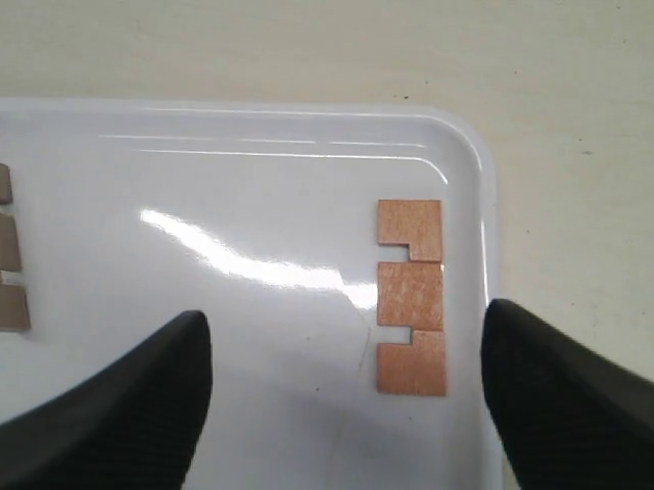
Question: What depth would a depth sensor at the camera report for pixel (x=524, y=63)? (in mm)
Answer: 223

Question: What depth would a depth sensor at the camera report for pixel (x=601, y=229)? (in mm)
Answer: 205

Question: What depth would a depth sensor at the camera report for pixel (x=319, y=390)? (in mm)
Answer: 200

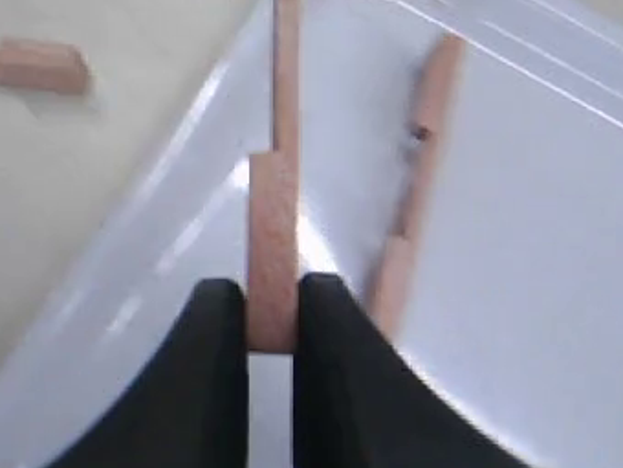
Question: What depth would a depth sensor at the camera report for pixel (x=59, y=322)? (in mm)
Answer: 221

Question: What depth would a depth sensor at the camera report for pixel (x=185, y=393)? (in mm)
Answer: 87

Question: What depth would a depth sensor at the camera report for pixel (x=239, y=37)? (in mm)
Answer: 229

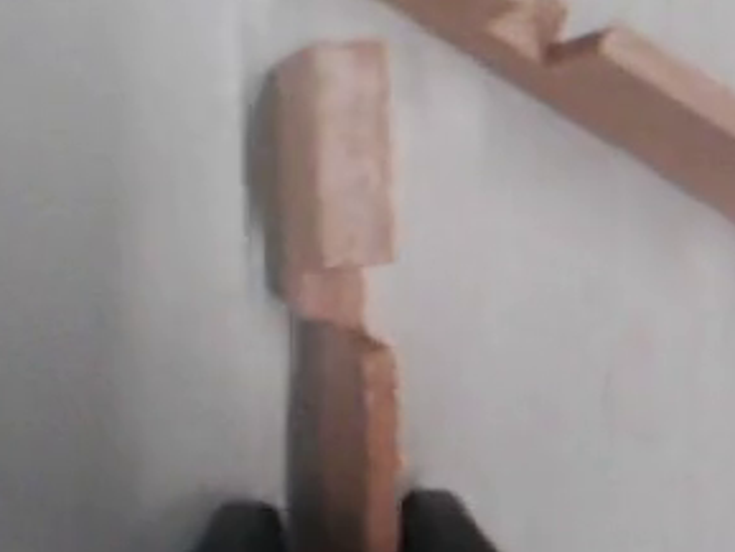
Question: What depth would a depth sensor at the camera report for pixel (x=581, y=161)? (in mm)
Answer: 132

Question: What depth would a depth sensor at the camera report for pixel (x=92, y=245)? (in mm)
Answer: 121

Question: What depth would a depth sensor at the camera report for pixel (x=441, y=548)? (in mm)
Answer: 103

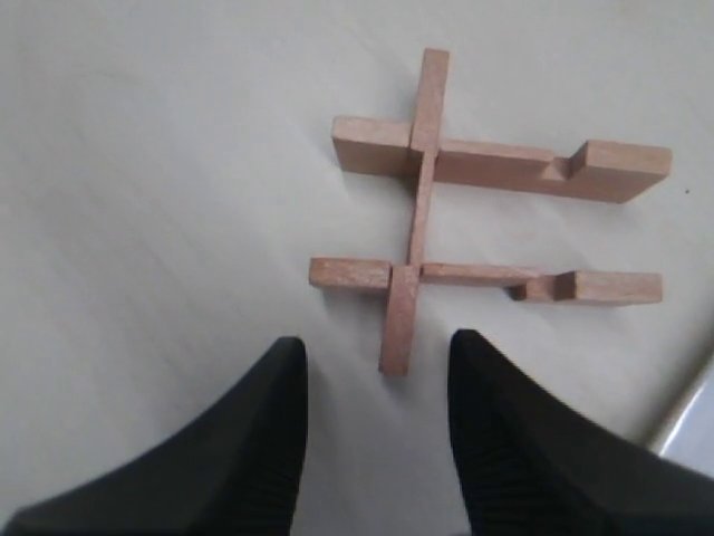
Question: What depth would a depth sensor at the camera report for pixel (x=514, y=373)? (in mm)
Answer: 95

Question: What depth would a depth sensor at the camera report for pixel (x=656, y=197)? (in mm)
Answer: 144

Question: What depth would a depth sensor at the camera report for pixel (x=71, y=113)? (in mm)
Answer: 157

